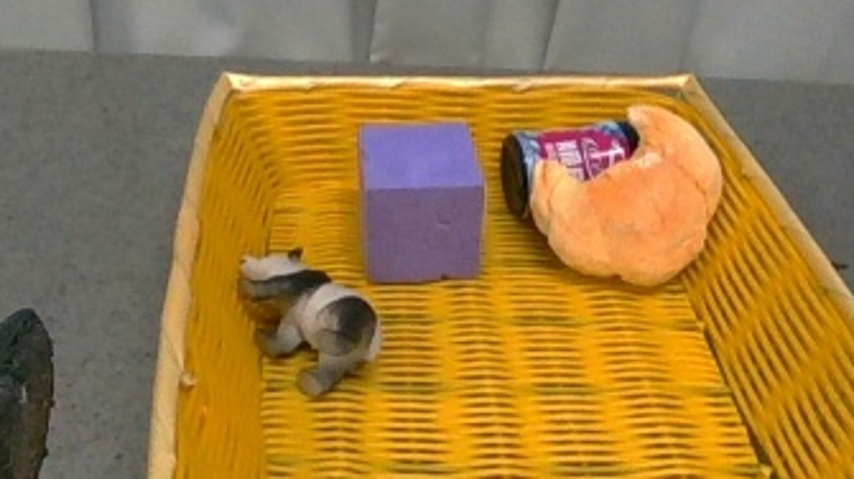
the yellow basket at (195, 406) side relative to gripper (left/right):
Left
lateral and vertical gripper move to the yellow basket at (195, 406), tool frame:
7.4 centimeters to the left and 19.8 centimeters down
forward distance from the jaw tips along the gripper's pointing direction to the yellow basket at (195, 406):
20.1 centimeters
